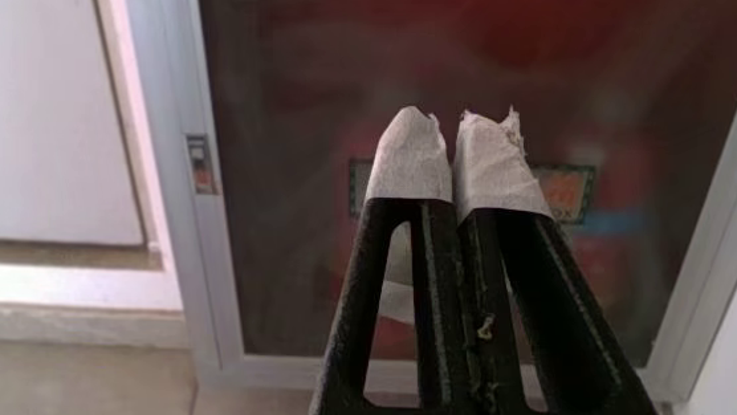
[request] Figure out whether pixel 215,245 or pixel 122,247 is nearer the camera.
a: pixel 215,245 b: pixel 122,247
[reply] a
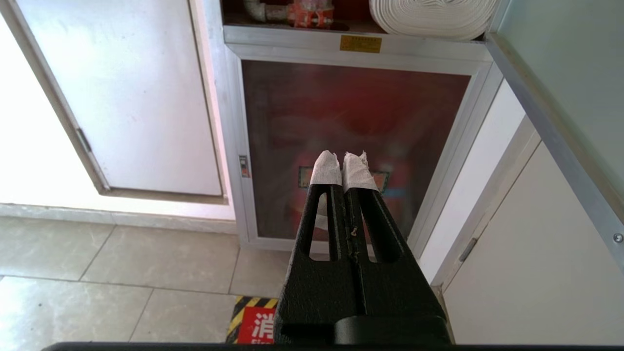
[request] Figure out whether pixel 134,243 or pixel 454,235 is nearer the camera.
a: pixel 454,235 b: pixel 134,243
[reply] a
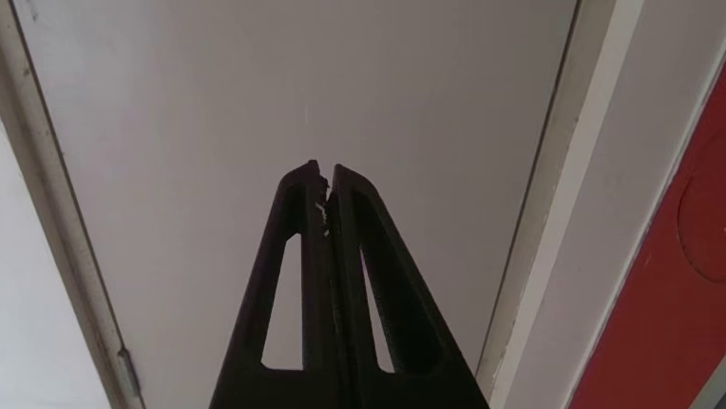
[request] Figure out whether pixel 657,215 or pixel 565,337 is nearer the camera.
a: pixel 565,337 b: pixel 657,215
[reply] b
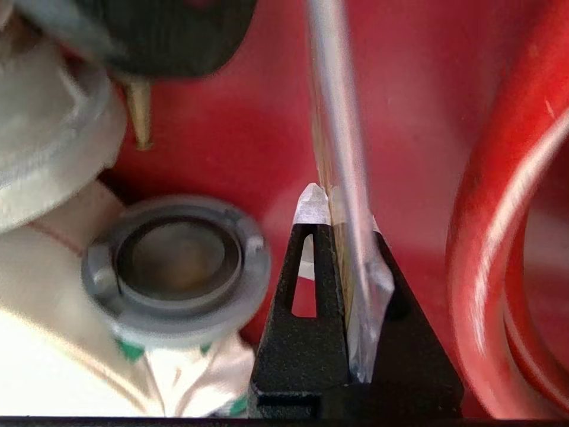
[request] Figure out whether pixel 40,187 or pixel 397,61 is nearer the camera.
a: pixel 397,61 b: pixel 40,187
[reply] b
